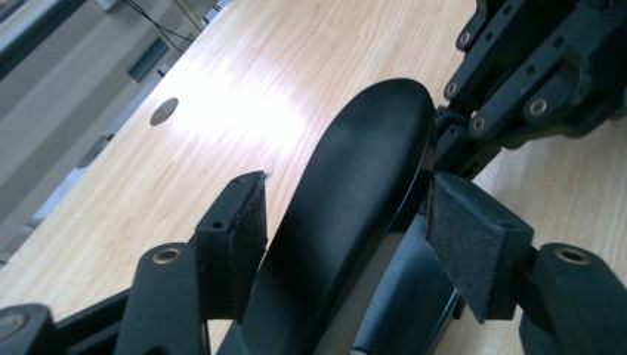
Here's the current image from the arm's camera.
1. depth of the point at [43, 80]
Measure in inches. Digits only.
44.0
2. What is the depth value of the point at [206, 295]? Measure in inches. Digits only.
2.8
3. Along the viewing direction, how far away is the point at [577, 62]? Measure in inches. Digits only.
3.4
